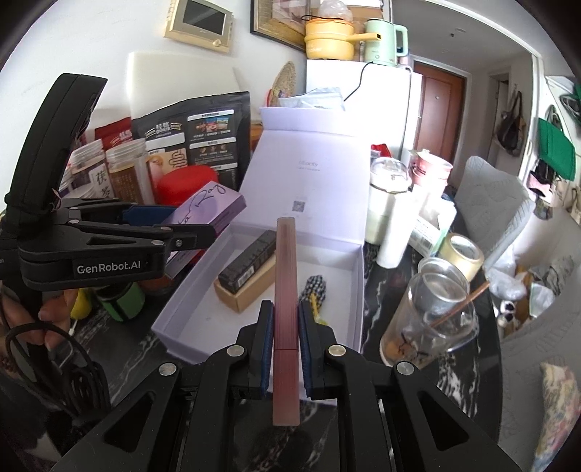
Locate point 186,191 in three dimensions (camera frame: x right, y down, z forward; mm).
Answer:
(-140, -80, 285)

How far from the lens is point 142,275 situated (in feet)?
0.309

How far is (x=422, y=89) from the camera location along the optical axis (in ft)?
7.677

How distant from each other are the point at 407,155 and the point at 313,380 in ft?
3.336

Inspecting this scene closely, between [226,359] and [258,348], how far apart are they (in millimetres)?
13

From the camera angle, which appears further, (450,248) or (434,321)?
(450,248)

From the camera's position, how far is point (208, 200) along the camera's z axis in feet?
0.596

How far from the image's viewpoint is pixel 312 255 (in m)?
0.364

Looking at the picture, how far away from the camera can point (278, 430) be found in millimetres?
176

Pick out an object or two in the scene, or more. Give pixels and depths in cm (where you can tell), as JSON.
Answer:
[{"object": "green-yellow ball", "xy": [80, 304]}, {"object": "long pink stick box", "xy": [286, 291], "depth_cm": 12.5}, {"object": "tan block", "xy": [258, 285], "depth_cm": 30.6}, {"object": "glass mug", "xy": [429, 321]}]

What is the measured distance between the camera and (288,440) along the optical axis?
167mm

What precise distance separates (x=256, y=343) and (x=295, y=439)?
18.3 centimetres

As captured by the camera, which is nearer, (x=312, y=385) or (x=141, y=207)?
(x=312, y=385)

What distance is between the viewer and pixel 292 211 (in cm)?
35.7

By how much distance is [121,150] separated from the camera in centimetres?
19.7

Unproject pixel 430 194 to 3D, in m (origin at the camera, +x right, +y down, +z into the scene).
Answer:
(0.297, -0.110, 0.382)

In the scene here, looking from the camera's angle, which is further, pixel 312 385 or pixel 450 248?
pixel 450 248

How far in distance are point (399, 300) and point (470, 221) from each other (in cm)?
49.5
